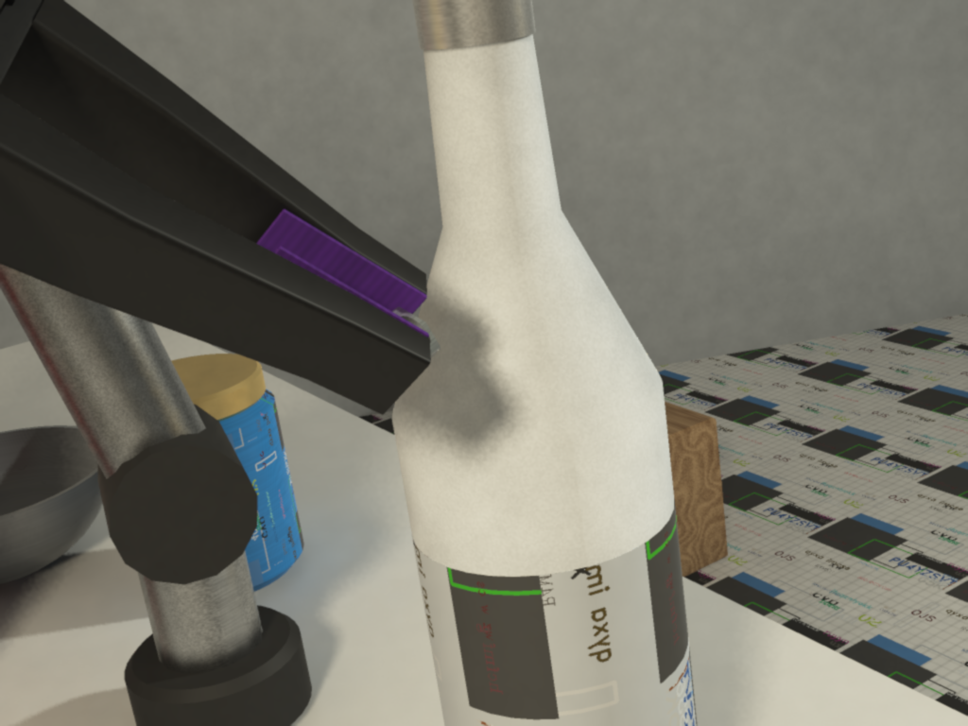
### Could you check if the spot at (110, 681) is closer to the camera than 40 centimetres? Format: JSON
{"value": false}

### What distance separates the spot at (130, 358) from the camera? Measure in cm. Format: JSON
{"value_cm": 50.2}

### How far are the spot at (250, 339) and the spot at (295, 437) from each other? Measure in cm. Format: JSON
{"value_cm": 64.6}

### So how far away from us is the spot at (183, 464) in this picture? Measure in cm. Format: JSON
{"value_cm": 50.8}

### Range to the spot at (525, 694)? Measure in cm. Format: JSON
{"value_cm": 35.5}

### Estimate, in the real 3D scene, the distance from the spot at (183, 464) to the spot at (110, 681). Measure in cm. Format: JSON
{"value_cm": 16.7}

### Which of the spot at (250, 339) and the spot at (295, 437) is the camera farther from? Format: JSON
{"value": "spot at (295, 437)"}

